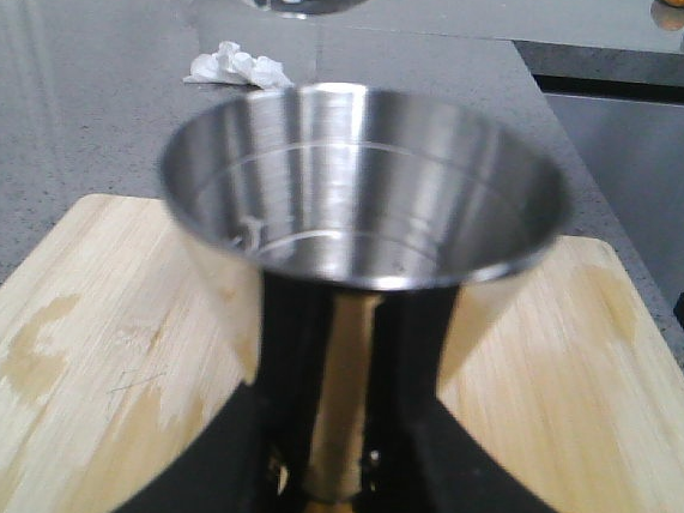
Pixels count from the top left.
* **3D distance between pixel (599, 79) and pixel (49, 440):** 70.3 cm
* **farther-by pixel (121, 106) vs pixel (7, 212):** 13.2 cm
* **measured depth of pixel (599, 79):** 70.3 cm
* **direct distance pixel (7, 212)–pixel (436, 109):** 31.0 cm
